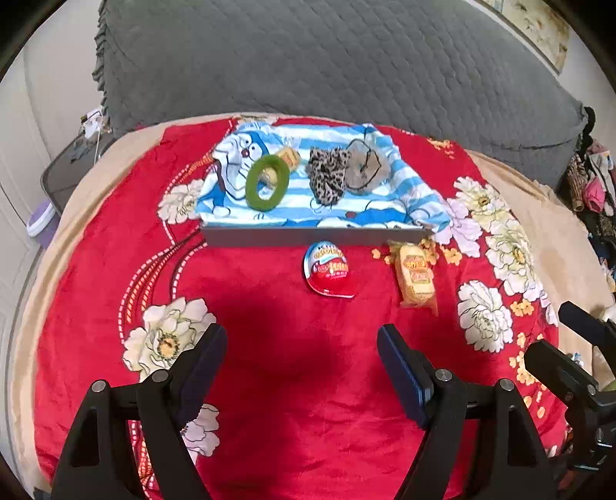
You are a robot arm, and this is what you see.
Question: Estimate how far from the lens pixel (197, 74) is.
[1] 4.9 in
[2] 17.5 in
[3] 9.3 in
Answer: [2]

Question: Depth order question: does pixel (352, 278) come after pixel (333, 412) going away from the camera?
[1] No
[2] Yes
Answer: [2]

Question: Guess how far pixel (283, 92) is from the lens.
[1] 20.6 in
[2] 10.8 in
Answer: [1]

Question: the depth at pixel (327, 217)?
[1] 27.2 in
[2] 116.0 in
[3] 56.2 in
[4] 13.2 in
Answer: [4]

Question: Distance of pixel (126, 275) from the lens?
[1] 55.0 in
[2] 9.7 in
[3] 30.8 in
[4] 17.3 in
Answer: [2]

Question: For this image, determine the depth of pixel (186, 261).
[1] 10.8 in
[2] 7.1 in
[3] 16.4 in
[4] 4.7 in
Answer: [1]

